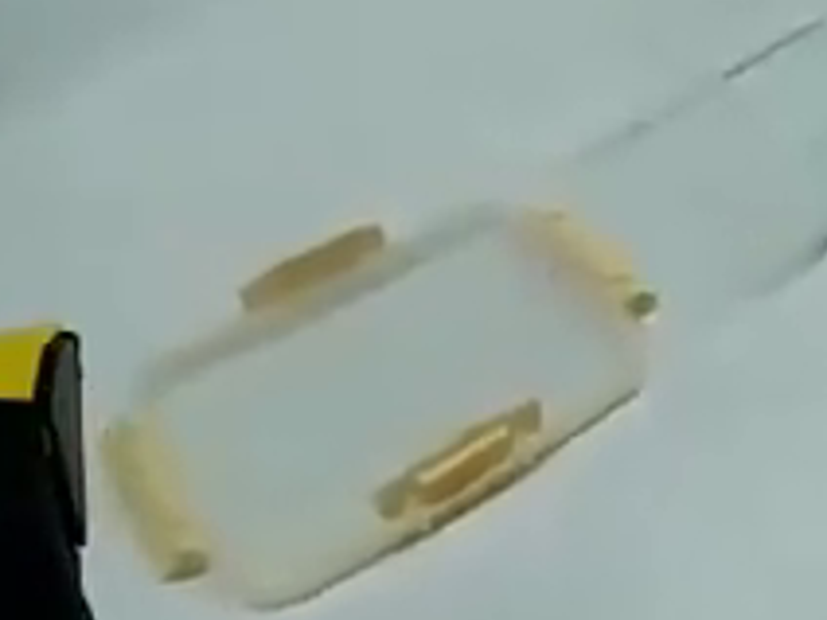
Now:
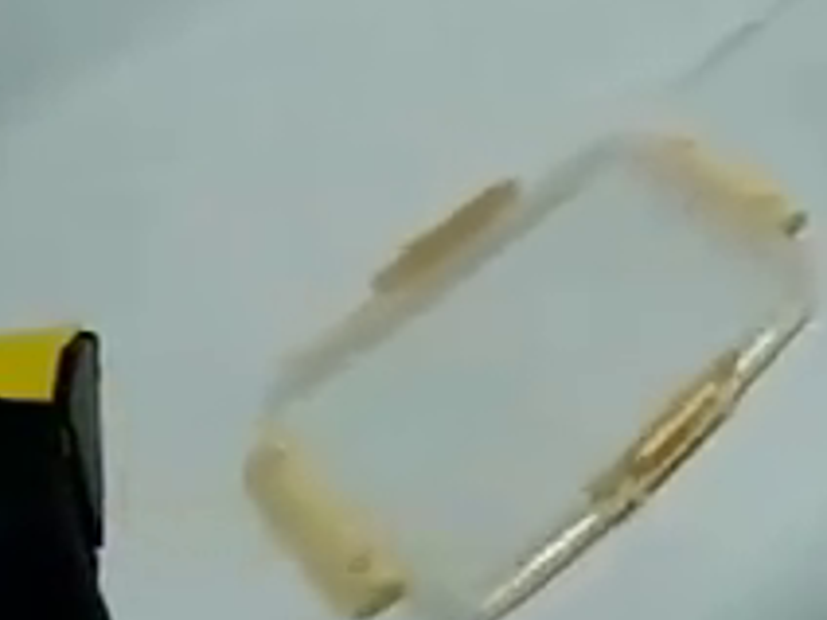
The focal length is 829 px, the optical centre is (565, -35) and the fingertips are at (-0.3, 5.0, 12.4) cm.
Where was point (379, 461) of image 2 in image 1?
[219, 451]
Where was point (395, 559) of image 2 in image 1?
[207, 535]
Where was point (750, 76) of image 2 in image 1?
[636, 166]
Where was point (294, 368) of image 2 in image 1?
[169, 363]
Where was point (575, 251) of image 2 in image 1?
[440, 301]
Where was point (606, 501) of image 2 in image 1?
[397, 518]
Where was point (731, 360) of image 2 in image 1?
[532, 411]
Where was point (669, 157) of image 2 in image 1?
[539, 228]
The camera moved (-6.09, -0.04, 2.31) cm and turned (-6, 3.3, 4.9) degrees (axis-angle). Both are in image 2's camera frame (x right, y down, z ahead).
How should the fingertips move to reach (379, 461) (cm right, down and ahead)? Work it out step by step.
Match in image 1: (219, 451)
Lens distortion: too large to triangulate
Depth by eye ≈ 21.7 cm
Right of the camera ≈ -5.7 cm
Down from the camera ≈ 15.2 cm
From the fingertips = (right, down, depth) − fingertips = (-5.7, 15.2, 21.7) − (-0.3, 5.0, 12.4) = (-5.4, 10.2, 9.3) cm
Between the fingers? no
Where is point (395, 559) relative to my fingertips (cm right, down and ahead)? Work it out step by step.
Match in image 1: (207, 535)
Lens distortion: too large to triangulate
Depth by eye ≈ 18.9 cm
Right of the camera ≈ -4.9 cm
Down from the camera ≈ 17.1 cm
From the fingertips = (right, down, depth) − fingertips = (-4.9, 17.1, 18.9) − (-0.3, 5.0, 12.4) = (-4.6, 12.1, 6.5) cm
Between the fingers? no
